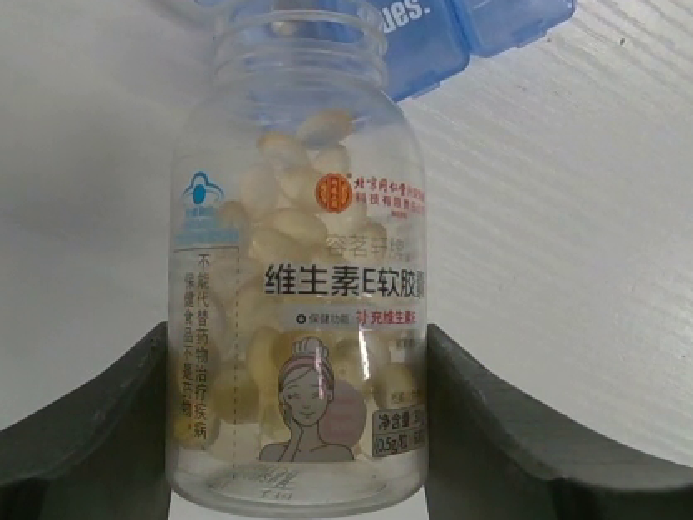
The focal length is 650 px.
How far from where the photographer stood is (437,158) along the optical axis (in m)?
0.19

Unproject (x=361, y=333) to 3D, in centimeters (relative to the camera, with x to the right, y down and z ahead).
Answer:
(0.2, 1.2, 10.8)

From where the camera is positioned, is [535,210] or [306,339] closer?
[306,339]

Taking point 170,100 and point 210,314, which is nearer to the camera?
point 210,314

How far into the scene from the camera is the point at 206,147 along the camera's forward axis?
113mm

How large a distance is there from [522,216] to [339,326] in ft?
0.37

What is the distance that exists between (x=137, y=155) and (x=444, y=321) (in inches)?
4.22

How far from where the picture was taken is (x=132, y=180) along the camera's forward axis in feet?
0.61

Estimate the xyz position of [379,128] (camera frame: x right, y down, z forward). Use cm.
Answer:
(0.6, -2.4, 11.7)

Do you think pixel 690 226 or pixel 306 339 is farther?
pixel 690 226

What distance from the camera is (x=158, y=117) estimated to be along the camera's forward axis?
182 mm

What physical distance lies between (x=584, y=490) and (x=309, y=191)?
0.07 meters

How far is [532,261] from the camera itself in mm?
206

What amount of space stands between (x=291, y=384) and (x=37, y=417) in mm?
38

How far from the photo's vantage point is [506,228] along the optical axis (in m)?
0.20

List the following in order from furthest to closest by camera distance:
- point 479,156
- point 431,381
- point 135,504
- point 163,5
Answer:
point 479,156, point 163,5, point 431,381, point 135,504

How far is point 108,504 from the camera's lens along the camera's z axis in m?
0.08

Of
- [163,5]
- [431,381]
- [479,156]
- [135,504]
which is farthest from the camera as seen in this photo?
[479,156]

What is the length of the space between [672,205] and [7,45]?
0.20m

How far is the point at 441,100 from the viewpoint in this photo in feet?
0.62

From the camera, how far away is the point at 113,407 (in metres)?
0.09

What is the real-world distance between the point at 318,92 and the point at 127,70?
0.09 metres

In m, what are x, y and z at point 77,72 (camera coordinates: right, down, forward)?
(-0.075, -0.052, 0.176)
